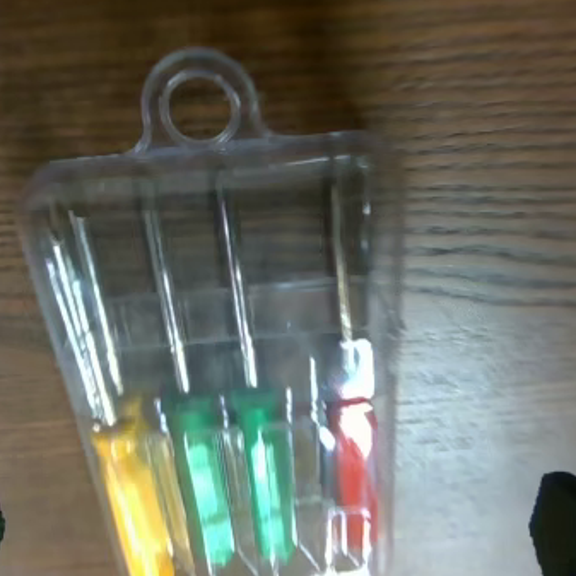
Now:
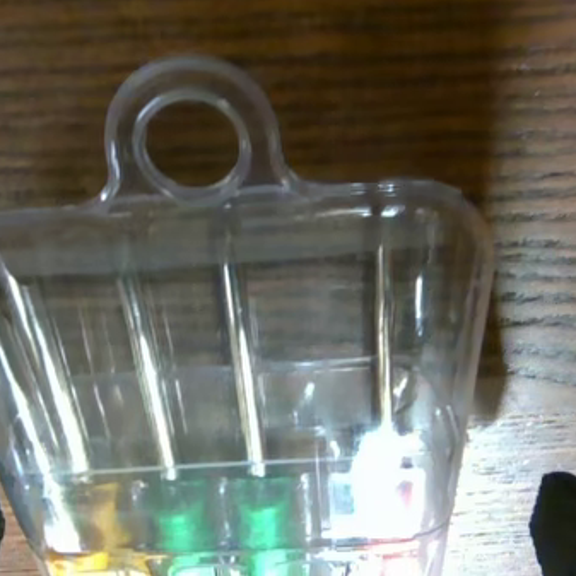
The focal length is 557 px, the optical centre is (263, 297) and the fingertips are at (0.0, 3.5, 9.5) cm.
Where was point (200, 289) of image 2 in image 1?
[206, 227]
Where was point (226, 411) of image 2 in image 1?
[226, 325]
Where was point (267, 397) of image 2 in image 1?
[255, 315]
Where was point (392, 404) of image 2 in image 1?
[349, 318]
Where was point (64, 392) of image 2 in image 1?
[104, 307]
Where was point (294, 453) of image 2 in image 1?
[278, 362]
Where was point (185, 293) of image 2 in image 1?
[195, 230]
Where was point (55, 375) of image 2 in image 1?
[98, 293]
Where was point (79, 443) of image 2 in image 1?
[113, 354]
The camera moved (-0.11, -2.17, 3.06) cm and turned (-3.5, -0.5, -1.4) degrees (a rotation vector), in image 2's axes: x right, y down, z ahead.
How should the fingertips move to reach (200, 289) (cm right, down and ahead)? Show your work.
Same point in image 1: (206, 227)
Lens distortion: small
With the camera's turn undone = (206, 227) rotated by (3.5, 0.5, 1.4) degrees = (213, 191)
Shift in y = 191 − 289 = -98 px
Pixels from centre = 191 − 297 = -106 px
Depth = (focal length × move down − pixels from centre × move ahead) / shift = (557 × (-2.17) − (-106) × 3.06) / (-98) = (-1208.69 − (-324.36)) / (-98) = -884.33 / (-98) = 9.0 cm
Right of the camera = (x − centre x) × depth / focal length = (200 − 263) × 9.0 / 557 = -1.0 cm
Down from the camera = (y − centre y) × depth / focal length = (289 − 297) × 9.0 / 557 = -0.1 cm
Offset = (right, down, depth) − fingertips = (-1.0, -0.1, 9.0) − (0.0, 3.5, 9.5) = (-1.0, -3.6, -0.5) cm
Is that point where the fingertips would close? no
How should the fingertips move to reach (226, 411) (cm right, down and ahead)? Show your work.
Same point in image 1: (226, 325)
Lens distortion: small
With the camera's turn undone = (226, 325) rotated by (3.5, 0.5, 1.4) degrees = (231, 290)
Shift in y = 290 − 411 = -121 px
Pixels from centre = 290 − 297 = -7 px
Depth = (focal length × move down − pixels from centre × move ahead) / shift = (557 × (-2.17) − (-7) × 3.06) / (-121) = (-1208.69 − (-21.42)) / (-121) = -1187.27 / (-121) = 9.8 cm
Right of the camera = (x − centre x) × depth / focal length = (226 − 263) × 9.8 / 557 = -0.7 cm
Down from the camera = (y − centre y) × depth / focal length = (411 − 297) × 9.8 / 557 = 2.0 cm
Offset = (right, down, depth) − fingertips = (-0.7, 2.0, 9.8) − (0.0, 3.5, 9.5) = (-0.7, -1.5, 0.3) cm
Is that point where the fingertips would close? maybe
